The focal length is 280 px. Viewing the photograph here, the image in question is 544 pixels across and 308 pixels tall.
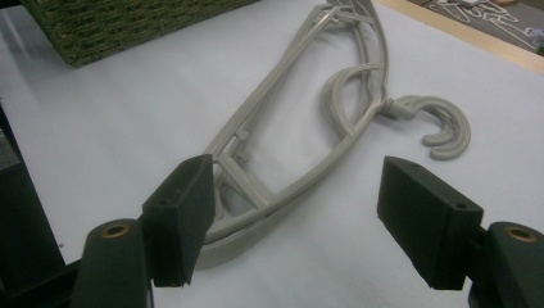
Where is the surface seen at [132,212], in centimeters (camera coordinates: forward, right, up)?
(21.2, -10.5, -4.4)

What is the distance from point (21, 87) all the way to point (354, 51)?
37.6 centimetres

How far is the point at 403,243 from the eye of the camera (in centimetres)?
8.7

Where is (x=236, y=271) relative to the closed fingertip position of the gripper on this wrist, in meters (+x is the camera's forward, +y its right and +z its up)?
(0.076, -0.032, -0.071)

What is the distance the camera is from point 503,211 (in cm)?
21.7

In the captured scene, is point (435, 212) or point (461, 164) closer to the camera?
point (435, 212)

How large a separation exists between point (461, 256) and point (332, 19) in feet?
1.158

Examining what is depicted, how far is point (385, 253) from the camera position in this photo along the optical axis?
19.7 centimetres

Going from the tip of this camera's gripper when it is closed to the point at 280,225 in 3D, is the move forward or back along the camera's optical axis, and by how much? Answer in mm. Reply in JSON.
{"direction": "forward", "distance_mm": 96}

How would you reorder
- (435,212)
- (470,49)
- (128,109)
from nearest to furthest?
(435,212) < (128,109) < (470,49)

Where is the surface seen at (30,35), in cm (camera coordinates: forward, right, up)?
(34.6, -30.1, 15.0)

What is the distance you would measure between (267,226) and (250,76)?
17.7cm

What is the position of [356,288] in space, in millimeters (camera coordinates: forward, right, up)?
(184, 57, -88)

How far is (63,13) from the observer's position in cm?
27.8

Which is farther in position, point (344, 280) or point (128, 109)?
point (128, 109)

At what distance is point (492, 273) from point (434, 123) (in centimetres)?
24.7

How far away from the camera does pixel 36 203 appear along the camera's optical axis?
0.702 ft

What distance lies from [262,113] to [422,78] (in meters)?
0.192

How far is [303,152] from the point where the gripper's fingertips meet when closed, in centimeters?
14.0

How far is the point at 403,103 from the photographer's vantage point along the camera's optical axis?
283 millimetres

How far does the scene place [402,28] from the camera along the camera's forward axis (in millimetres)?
385

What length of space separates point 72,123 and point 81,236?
121 millimetres

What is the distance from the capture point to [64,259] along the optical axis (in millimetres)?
190

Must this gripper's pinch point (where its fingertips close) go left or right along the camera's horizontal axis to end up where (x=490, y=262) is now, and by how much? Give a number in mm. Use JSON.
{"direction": "right", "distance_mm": 41}

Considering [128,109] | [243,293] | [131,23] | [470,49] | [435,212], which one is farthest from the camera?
[470,49]

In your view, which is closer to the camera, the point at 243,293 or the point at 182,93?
the point at 243,293

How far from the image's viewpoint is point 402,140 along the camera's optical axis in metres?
0.260
